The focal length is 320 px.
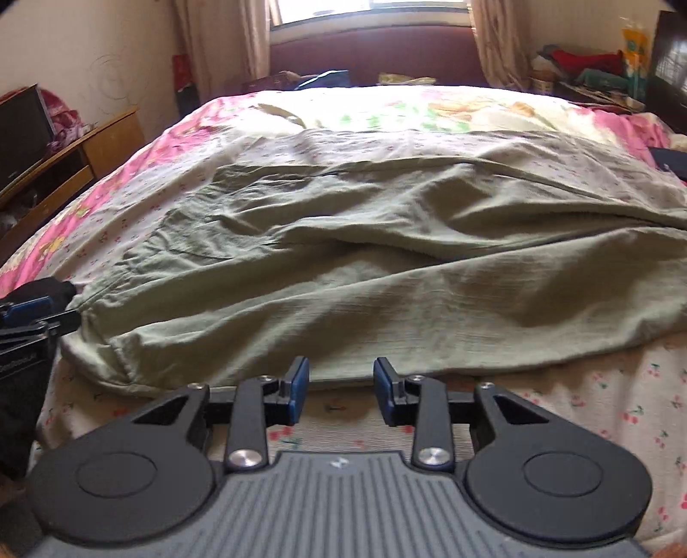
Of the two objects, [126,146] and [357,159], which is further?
[126,146]

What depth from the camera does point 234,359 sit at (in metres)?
0.193

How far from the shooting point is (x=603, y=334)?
0.174 metres

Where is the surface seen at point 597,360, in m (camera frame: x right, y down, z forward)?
(0.178, 0.050, 0.163)

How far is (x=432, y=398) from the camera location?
3.21 inches

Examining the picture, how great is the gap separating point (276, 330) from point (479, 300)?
13.5 cm

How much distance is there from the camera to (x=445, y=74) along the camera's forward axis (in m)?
1.566

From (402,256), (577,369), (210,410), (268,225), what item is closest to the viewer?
(210,410)

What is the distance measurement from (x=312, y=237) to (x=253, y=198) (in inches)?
5.79

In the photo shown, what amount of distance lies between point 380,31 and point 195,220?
1976 millimetres

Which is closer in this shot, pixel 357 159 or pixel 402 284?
pixel 402 284

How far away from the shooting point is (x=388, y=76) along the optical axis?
1627 mm

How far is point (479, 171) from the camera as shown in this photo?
347 mm

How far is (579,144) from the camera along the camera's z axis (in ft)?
1.289

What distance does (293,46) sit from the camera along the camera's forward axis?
5.489 ft

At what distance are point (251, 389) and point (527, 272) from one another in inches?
8.10

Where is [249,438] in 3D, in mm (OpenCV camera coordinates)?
(-20, 33, 63)

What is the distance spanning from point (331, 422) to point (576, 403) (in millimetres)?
154

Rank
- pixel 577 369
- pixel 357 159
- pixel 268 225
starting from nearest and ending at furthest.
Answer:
pixel 577 369
pixel 268 225
pixel 357 159

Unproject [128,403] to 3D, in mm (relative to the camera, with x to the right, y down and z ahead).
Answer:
(-160, 87, 193)

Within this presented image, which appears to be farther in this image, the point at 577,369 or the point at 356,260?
the point at 356,260

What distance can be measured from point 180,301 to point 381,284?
172 millimetres

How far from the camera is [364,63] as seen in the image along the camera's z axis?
1664 millimetres
